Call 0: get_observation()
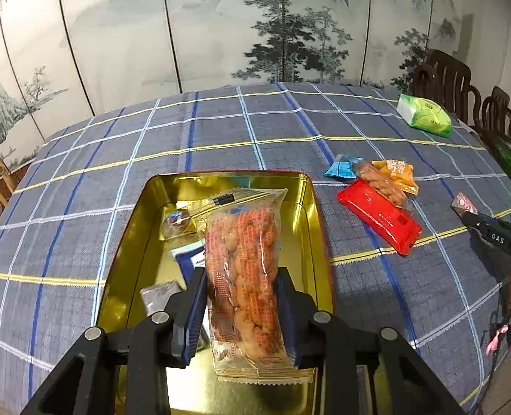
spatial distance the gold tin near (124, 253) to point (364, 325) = 0.232 metres
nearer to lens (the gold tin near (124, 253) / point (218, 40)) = The gold tin near (124, 253)
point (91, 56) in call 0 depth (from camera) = 0.703 metres
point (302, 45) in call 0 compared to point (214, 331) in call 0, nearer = Point (214, 331) in call 0
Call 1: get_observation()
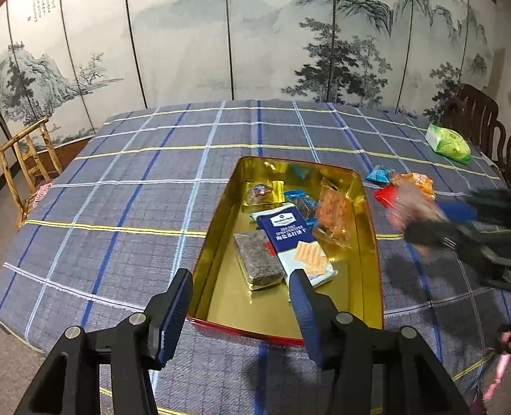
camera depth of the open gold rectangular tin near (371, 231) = 0.232 metres
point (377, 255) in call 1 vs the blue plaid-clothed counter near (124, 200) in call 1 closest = Point (377, 255) in call 1
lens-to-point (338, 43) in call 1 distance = 0.869 metres
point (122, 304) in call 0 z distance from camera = 0.170 metres
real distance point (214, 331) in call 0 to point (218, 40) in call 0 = 1.092 metres
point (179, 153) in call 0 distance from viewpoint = 0.347 metres
